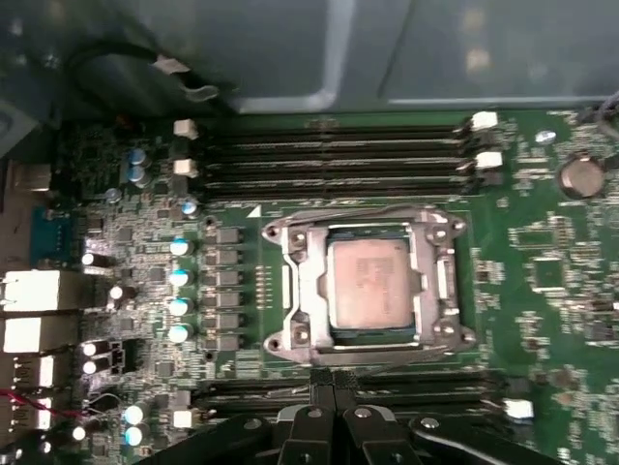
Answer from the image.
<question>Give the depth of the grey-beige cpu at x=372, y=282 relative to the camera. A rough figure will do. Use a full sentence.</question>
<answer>Measured from the camera, the grey-beige cpu at x=372, y=282 is 183 millimeters away.</answer>
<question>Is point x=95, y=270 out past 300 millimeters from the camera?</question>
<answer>no</answer>
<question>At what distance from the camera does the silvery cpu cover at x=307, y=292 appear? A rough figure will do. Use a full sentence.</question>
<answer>From the viewpoint of this photo, the silvery cpu cover at x=307, y=292 is 184 millimeters away.</answer>
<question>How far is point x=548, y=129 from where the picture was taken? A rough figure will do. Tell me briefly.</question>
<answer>Judging by eye, point x=548, y=129 is 203 millimeters from the camera.</answer>
